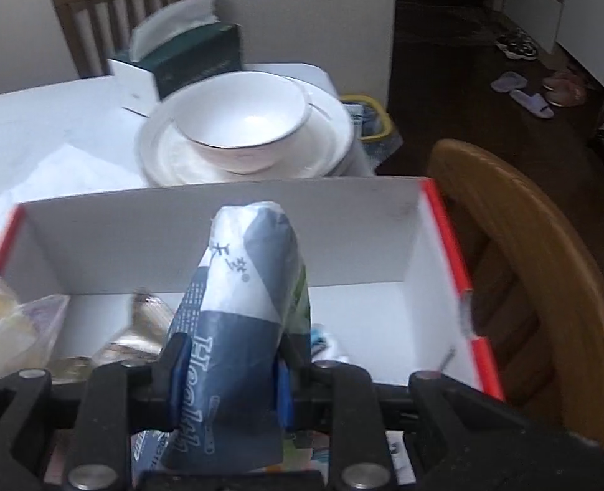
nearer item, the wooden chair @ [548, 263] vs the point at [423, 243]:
The point at [423, 243]
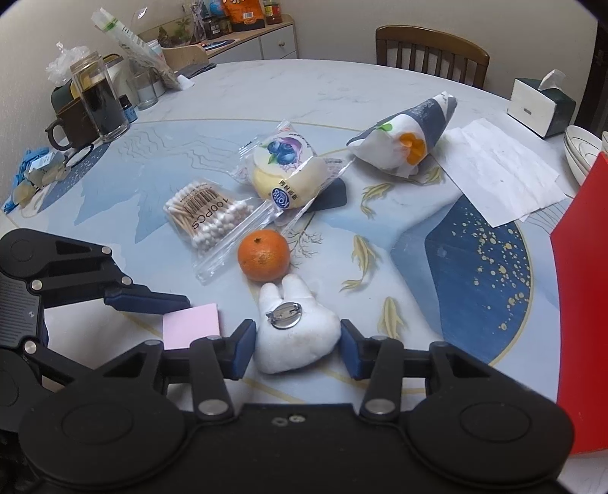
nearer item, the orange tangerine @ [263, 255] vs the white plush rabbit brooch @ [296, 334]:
The white plush rabbit brooch
